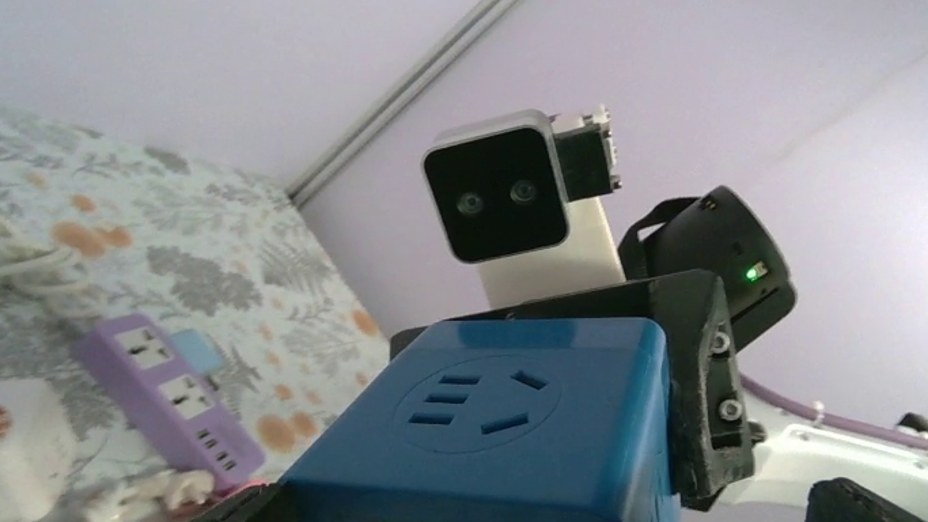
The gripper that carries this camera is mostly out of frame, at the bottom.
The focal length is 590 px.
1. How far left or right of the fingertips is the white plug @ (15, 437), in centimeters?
left by 27 centimeters
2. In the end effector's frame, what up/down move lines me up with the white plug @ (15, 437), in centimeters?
down by 11 centimeters
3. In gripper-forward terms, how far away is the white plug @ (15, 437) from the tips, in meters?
approx. 0.16 meters
